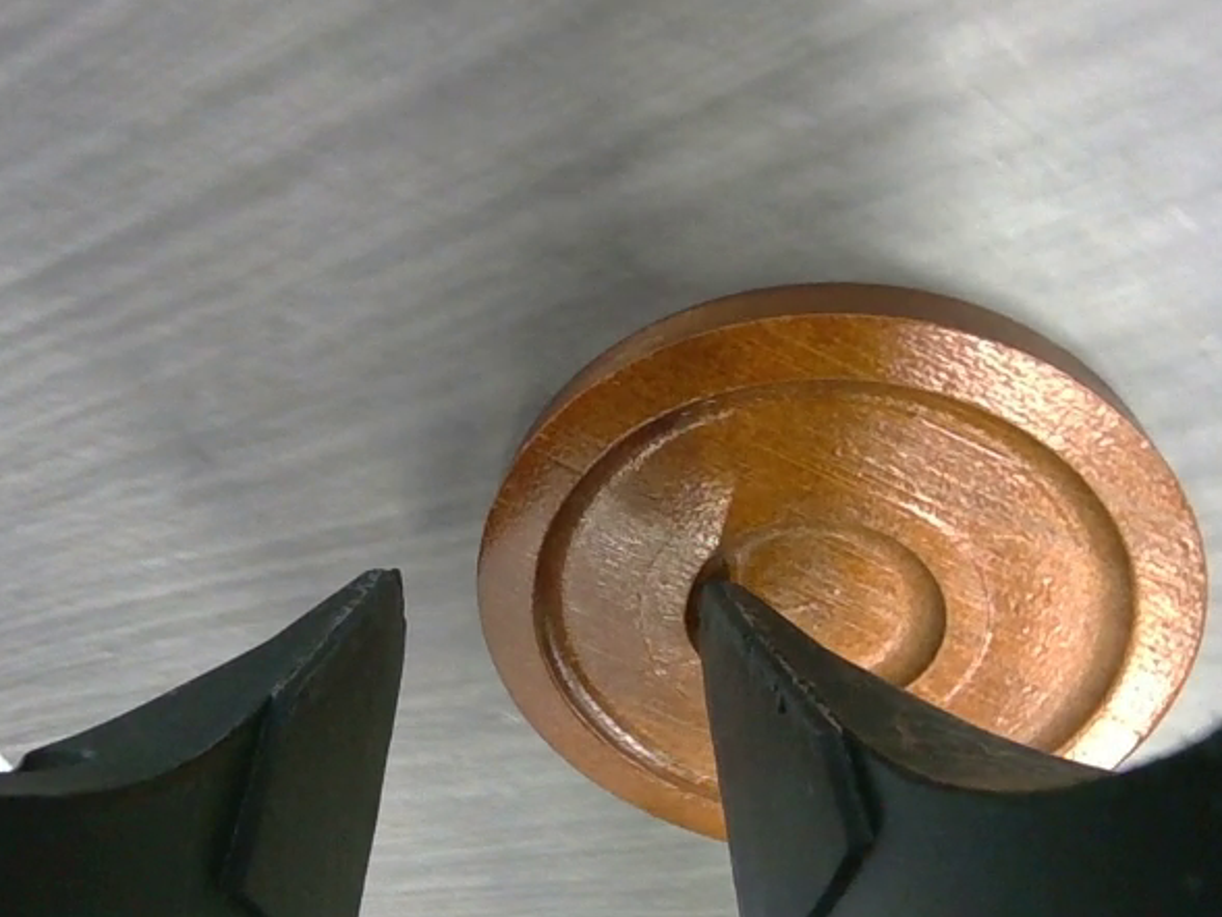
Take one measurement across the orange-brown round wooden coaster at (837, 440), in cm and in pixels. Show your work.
Real size: about 10.7 cm
Opposite edges: (482, 608), (1177, 486)
Apparent size = sqrt((1177 - 482)^2 + (608 - 486)^2) = 706 px
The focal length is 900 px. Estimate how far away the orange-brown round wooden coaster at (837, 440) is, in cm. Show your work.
Depth = focal length * real size / apparent size = 900 * 10.7 / 706 = 13.6 cm
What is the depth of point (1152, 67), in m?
0.103
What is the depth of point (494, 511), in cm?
14.8
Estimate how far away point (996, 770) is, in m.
0.066
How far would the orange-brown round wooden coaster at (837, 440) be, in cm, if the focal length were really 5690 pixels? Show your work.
Depth = focal length * real size / apparent size = 5690 * 10.7 / 706 = 86.2 cm
